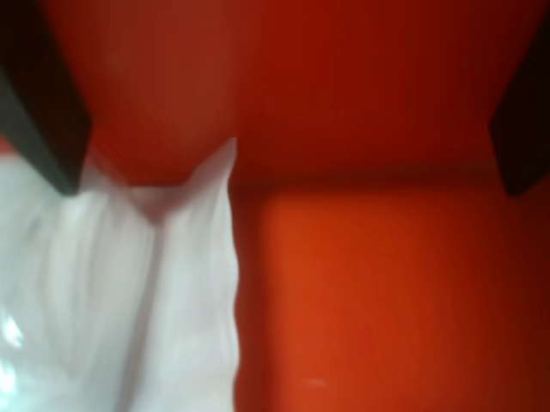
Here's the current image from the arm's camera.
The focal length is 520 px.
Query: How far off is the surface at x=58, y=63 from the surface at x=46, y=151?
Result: approximately 1.6cm
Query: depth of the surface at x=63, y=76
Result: approximately 9.7cm
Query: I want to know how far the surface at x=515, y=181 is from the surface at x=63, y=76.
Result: approximately 8.8cm
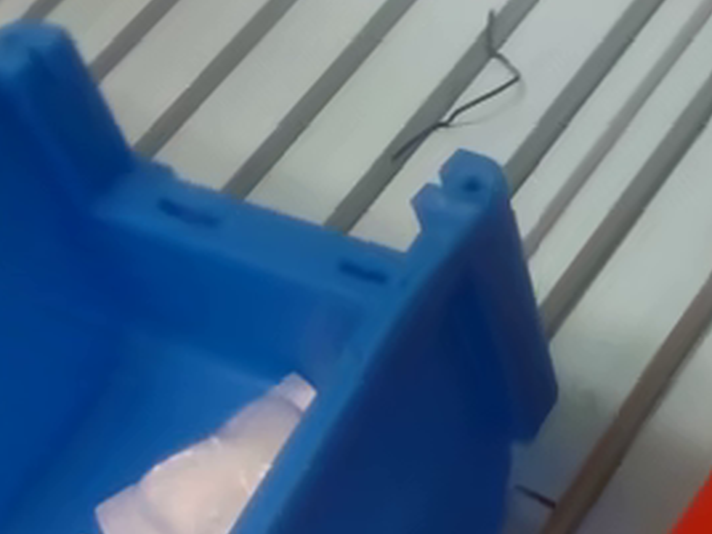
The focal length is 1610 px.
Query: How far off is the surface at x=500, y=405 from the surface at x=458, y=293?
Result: approximately 5.9cm
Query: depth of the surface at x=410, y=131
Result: approximately 53.9cm
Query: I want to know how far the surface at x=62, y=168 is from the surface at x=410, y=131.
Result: approximately 13.1cm
